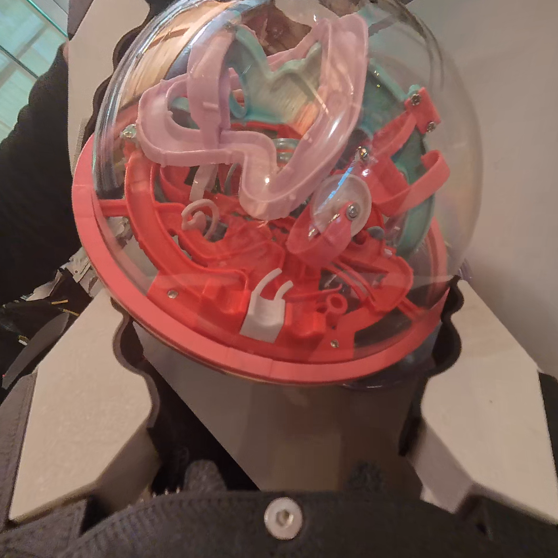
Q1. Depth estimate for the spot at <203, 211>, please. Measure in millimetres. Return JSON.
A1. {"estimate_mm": 91}

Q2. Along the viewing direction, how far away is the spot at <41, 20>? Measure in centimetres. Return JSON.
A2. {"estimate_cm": 451.1}

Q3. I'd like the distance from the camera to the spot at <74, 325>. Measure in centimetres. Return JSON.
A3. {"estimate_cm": 9.7}

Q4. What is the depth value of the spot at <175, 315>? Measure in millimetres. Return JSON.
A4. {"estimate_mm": 86}

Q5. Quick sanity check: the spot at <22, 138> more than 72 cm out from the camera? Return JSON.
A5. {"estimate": false}

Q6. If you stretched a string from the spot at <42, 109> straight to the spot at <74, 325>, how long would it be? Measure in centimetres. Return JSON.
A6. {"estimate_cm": 26.0}

